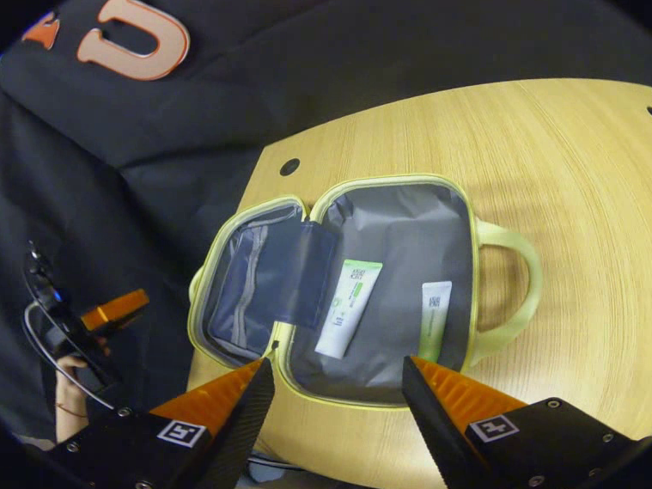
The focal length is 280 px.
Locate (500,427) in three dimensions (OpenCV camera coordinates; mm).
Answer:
(59, 70, 59)

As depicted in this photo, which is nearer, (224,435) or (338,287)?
(224,435)

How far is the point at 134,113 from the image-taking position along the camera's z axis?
0.45 metres

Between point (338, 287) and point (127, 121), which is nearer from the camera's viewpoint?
point (338, 287)

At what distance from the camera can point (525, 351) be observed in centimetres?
22.0

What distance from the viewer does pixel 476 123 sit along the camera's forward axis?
0.40m

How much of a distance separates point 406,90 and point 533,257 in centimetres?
45.1

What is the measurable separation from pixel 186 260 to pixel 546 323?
3.067 feet

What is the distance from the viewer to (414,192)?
0.34 metres

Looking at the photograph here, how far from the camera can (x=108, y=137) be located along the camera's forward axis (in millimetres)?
477

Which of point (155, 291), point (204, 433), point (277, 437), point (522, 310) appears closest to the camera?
point (204, 433)

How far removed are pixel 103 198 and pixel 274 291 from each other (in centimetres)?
63.5

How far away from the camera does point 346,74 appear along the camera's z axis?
444 millimetres

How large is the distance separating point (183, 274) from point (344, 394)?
2.479 feet

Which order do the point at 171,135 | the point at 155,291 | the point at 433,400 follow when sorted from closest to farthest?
the point at 433,400
the point at 171,135
the point at 155,291

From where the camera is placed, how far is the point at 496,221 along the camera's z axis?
1.030 ft

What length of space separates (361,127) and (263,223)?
12.74 inches

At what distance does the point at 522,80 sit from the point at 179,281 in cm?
112.3

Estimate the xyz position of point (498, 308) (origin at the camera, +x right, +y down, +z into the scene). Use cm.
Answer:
(19.4, 8.2, 25.8)

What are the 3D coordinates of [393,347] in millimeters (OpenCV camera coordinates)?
(76, 132, 286)

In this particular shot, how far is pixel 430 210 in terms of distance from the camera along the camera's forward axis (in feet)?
1.11

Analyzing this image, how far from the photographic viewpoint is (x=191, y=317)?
15.99 inches
